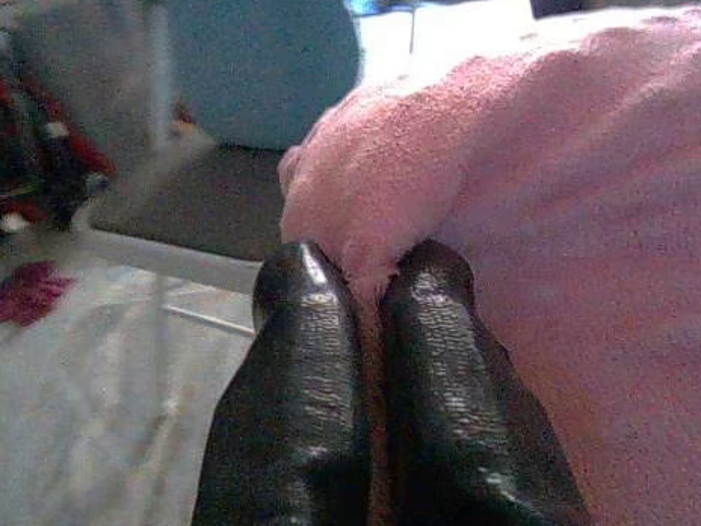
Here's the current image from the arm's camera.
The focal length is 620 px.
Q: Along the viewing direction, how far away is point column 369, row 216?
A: Around 0.089 meters.
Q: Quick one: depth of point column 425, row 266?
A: Estimated at 0.084 meters.
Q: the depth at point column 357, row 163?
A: Roughly 0.096 meters from the viewpoint.
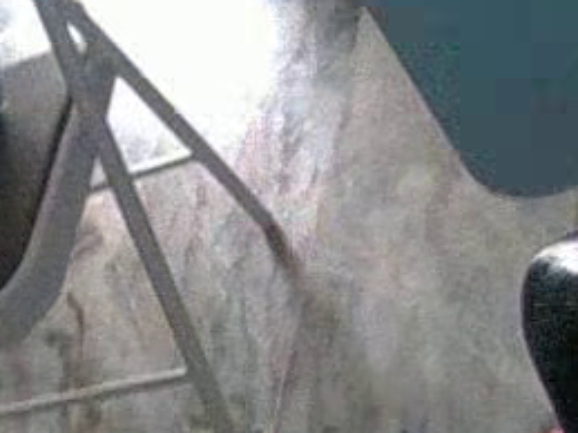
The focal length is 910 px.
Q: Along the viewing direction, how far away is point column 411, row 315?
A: Around 1.047 meters.
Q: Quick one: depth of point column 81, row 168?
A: Estimated at 0.817 meters.
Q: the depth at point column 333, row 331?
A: Roughly 1.075 meters from the viewpoint.
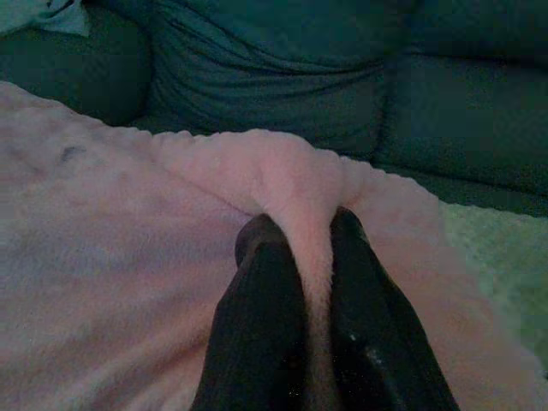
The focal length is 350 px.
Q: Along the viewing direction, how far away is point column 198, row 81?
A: Around 0.706 meters.
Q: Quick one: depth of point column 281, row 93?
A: Estimated at 0.705 meters.
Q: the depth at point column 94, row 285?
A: Roughly 0.087 meters from the viewpoint.
